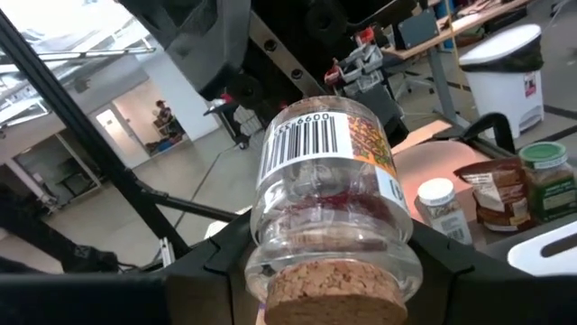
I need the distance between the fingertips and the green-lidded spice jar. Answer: approx. 389 millimetres
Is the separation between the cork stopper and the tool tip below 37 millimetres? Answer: no
